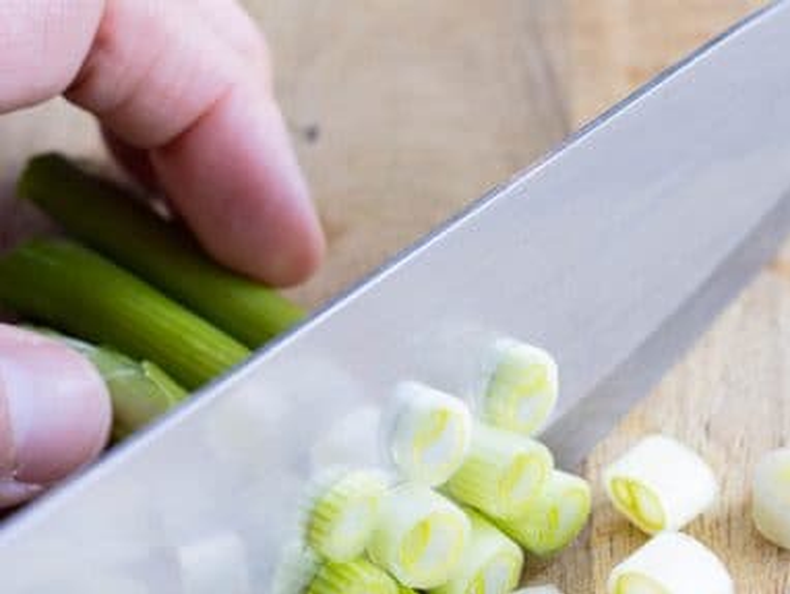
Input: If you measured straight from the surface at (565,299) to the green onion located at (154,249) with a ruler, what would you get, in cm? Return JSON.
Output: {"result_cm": 6.4}
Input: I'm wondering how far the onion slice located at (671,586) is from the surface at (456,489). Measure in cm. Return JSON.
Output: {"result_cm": 2.8}
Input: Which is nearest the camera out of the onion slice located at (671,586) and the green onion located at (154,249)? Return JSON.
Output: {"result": "onion slice"}
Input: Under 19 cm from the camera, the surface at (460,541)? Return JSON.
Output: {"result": false}
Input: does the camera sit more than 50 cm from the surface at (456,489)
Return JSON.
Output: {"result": false}
